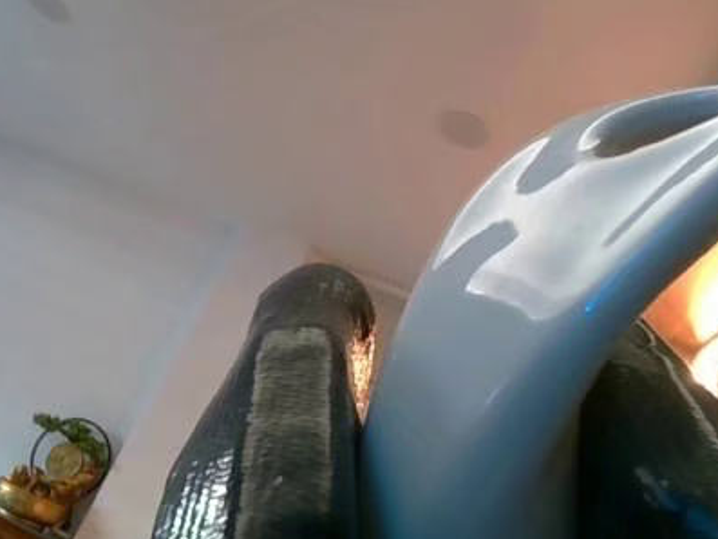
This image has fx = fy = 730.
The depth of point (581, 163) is 7.0 centimetres.
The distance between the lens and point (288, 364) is 6.4 centimetres.
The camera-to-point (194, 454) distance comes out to 6.0 centimetres.
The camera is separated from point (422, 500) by 6.0 centimetres.
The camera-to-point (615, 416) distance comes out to 6.2 centimetres.
